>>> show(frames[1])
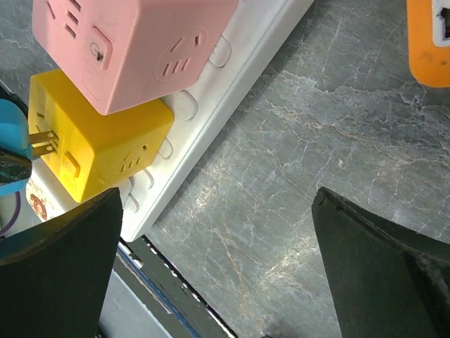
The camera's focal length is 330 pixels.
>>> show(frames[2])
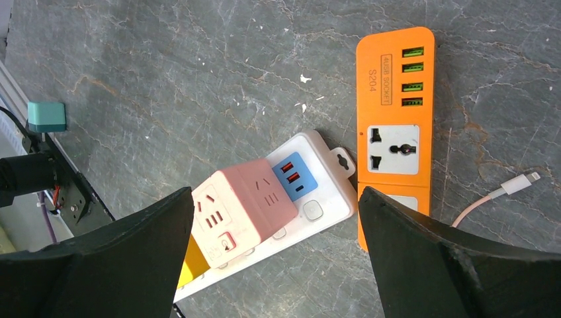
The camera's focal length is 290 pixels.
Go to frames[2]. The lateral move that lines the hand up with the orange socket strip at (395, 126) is 0.081 m to the right.
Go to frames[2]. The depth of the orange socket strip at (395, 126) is 0.194 m.
